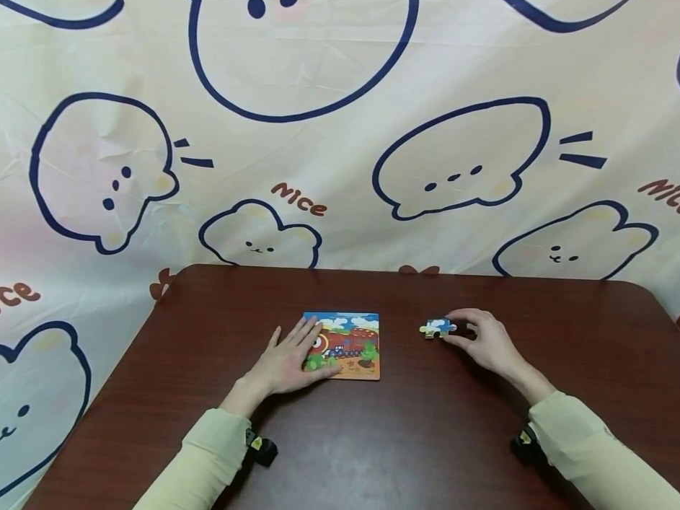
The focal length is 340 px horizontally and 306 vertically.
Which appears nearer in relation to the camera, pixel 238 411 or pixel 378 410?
pixel 238 411

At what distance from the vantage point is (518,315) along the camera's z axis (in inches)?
25.90

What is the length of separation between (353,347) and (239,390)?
0.211 meters

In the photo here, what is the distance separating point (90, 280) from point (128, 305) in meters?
0.112

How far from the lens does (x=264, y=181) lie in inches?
23.20

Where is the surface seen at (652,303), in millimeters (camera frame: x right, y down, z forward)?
(604, 103, 685)

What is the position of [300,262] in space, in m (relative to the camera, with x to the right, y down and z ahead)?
(-0.089, 0.018, 0.762)

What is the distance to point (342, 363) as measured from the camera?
58.8 centimetres

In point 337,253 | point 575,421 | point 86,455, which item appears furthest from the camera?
point 337,253

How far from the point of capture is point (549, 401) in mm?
435

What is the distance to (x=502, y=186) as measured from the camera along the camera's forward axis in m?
0.601

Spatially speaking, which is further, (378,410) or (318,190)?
(318,190)

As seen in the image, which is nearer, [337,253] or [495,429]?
[495,429]

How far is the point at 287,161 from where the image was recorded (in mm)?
556

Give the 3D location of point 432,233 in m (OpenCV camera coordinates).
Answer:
(0.182, -0.048, 0.686)

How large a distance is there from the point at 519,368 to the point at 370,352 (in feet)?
0.750

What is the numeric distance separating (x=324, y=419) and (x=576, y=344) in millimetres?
450

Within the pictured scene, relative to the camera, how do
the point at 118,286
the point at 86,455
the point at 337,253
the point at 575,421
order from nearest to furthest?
the point at 575,421 → the point at 86,455 → the point at 118,286 → the point at 337,253

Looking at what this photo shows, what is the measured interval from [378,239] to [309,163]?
227 millimetres

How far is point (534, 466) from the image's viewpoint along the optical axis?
0.473 metres

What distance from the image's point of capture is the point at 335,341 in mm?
626

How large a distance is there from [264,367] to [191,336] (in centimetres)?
19.8

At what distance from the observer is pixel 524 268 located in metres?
0.714
